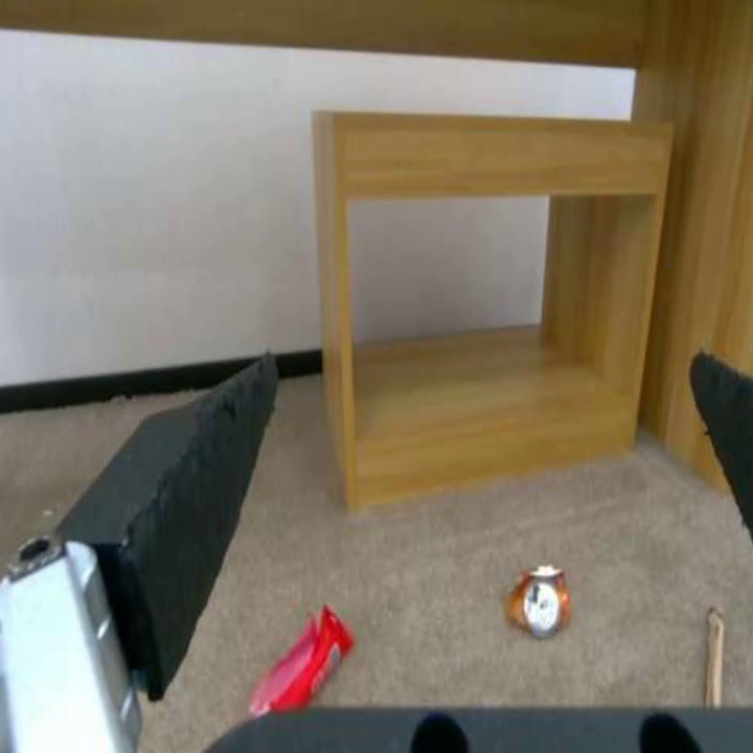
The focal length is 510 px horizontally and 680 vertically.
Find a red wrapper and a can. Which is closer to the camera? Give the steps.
Red wrapper: pixel (303, 658), depth ≈ 59.3 cm
Can: pixel (540, 600), depth ≈ 68.3 cm
Depths: 59.3 < 68.3
Closer to the camera: red wrapper
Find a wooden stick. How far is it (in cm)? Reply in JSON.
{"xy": [715, 654], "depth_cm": 65.3}
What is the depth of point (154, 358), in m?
1.160
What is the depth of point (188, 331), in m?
1.168
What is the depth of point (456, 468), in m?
0.921
